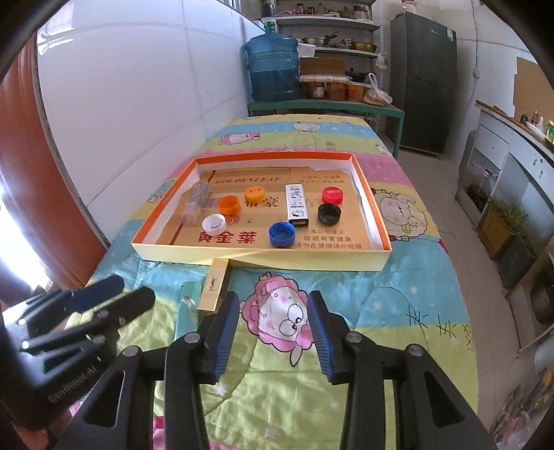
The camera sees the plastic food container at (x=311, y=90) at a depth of 87.8 centimetres.
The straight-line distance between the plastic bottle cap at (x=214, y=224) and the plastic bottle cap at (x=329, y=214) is 14.8 centimetres.
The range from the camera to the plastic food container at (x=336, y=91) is 85.9 centimetres.
